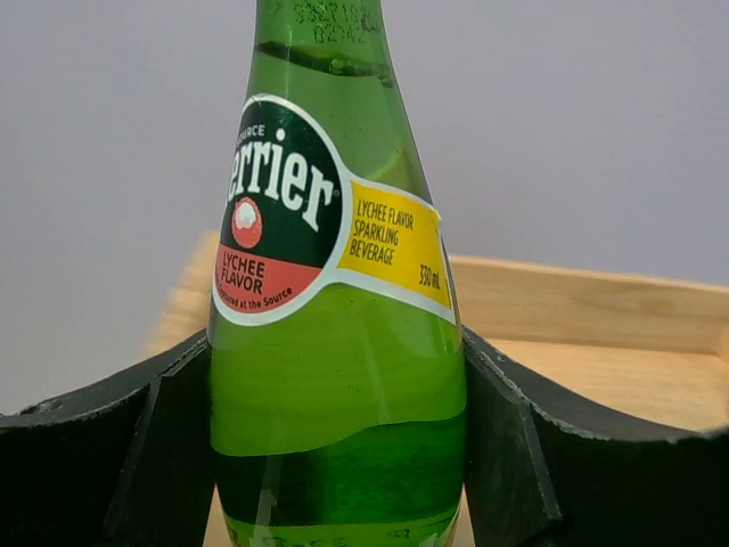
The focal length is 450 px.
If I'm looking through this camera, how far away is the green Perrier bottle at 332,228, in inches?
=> 3.6 inches
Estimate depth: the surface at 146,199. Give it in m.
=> 0.409 metres
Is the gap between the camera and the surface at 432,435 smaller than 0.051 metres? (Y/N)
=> N
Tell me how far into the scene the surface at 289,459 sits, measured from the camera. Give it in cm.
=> 9.1 centimetres
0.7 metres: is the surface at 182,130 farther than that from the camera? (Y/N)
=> N
